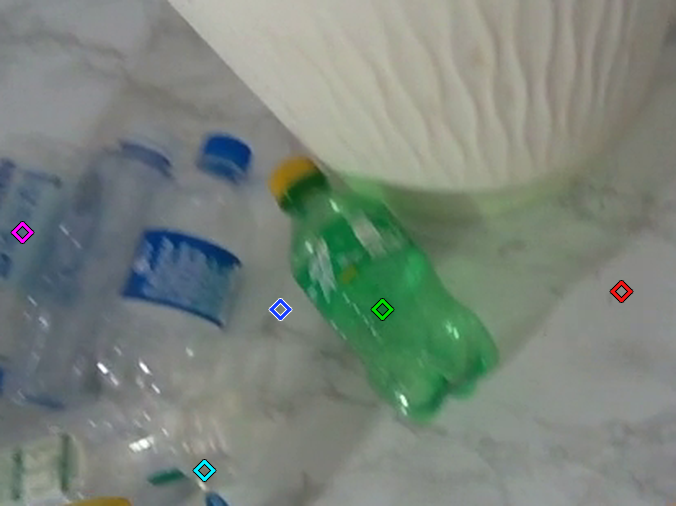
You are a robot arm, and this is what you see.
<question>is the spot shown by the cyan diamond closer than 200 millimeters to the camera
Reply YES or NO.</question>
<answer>NO</answer>
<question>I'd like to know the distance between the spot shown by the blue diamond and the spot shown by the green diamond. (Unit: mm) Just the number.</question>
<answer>96</answer>
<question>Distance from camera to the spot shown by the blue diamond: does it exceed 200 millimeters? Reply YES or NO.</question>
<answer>YES</answer>
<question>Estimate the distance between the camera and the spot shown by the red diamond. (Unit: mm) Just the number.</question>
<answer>320</answer>
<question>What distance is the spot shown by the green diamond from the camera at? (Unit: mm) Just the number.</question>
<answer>304</answer>
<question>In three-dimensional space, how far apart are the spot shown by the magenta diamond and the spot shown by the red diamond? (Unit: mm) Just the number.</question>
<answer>342</answer>
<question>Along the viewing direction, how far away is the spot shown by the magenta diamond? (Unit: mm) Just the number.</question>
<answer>396</answer>
